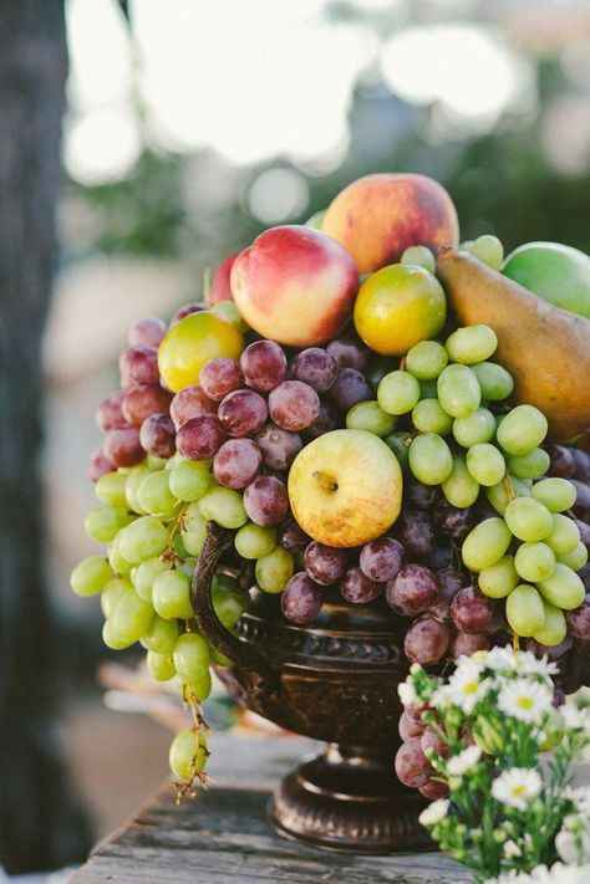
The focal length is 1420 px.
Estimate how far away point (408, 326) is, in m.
0.77
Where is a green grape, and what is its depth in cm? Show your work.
Pixel: (458, 391)
Endpoints: (453, 364), (466, 417)
Span in pixels = √((466 - 453)² + (417 - 364)²) = 55 px
Physical span ≈ 2.8 cm
Distance from the camera = focal length × physical span / span in pixels = 1420 × 2.8 / 55 = 72.3 cm
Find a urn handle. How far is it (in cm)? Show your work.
Pixel: (212, 619)
Endpoints: (207, 525), (258, 690)
Span in pixels = √((258 - 207)² + (690 - 525)²) = 173 px
Physical span ≈ 9.3 cm
Distance from the camera = focal length × physical span / span in pixels = 1420 × 9.3 / 173 = 76.3 cm
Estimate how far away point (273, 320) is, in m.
0.79
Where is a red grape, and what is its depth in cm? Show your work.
Pixel: (412, 591)
Endpoints: (390, 607), (432, 572)
Span in pixels = √((432 - 390)² + (607 - 572)²) = 55 px
Physical span ≈ 2.8 cm
Distance from the camera = focal length × physical span / span in pixels = 1420 × 2.8 / 55 = 72.3 cm
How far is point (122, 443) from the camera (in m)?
0.83
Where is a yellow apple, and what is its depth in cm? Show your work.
Pixel: (345, 488)
Endpoints: (327, 545), (365, 430)
Span in pixels = √((365 - 327)² + (545 - 430)²) = 121 px
Physical span ≈ 6.2 cm
Distance from the camera = focal length × physical span / span in pixels = 1420 × 6.2 / 121 = 72.8 cm
